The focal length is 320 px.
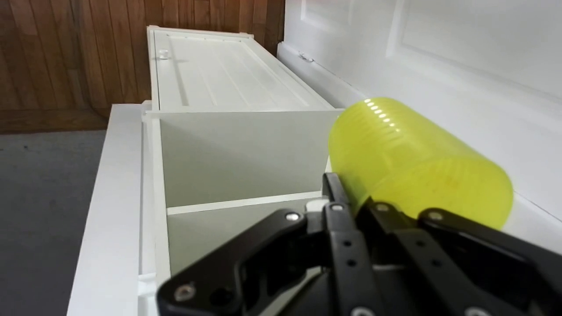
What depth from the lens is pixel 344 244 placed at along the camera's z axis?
97 mm

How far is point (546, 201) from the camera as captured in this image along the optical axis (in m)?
0.47

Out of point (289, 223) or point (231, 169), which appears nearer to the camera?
point (289, 223)

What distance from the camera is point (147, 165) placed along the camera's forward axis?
981mm

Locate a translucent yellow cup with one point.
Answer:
[417,154]

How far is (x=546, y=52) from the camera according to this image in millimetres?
455

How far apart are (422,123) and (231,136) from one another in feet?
1.61

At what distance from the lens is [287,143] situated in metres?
0.67

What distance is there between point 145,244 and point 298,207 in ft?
1.49

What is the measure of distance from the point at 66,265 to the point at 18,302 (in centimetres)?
30.0

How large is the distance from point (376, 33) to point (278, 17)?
0.71 metres

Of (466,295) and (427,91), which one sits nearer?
(466,295)

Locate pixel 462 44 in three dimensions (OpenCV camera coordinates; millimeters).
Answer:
(322, -207, 582)

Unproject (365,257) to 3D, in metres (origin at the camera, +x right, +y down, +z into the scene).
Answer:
(0.023, 0.028, 0.092)

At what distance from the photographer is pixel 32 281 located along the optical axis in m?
1.60

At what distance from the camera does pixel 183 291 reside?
8.5 centimetres

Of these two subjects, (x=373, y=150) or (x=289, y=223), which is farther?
(x=373, y=150)

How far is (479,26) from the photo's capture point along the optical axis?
54.7 cm
